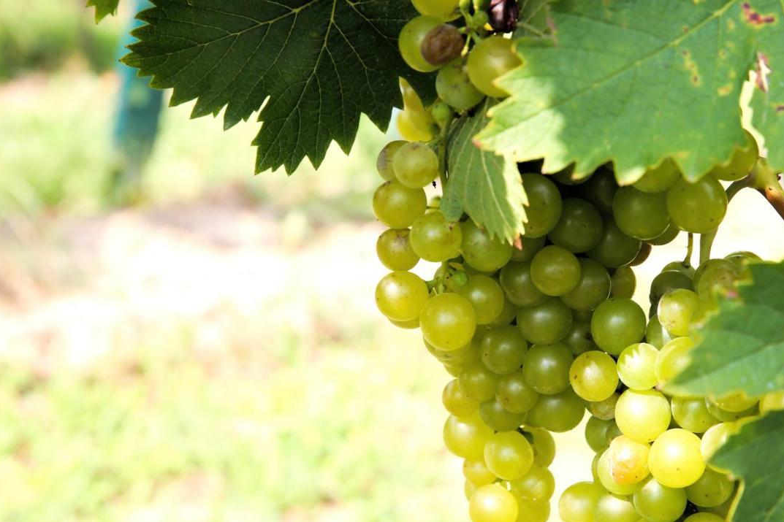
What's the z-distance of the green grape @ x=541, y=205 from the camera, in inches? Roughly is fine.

That's 15in.

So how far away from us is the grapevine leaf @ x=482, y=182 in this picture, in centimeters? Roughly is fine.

Depth: 36cm.

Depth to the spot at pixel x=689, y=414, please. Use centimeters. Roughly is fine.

39cm or so.

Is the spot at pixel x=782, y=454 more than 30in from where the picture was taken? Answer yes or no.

No

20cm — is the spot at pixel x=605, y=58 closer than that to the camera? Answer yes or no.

No

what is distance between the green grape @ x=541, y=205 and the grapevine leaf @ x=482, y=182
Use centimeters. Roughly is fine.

Roughly 2cm.

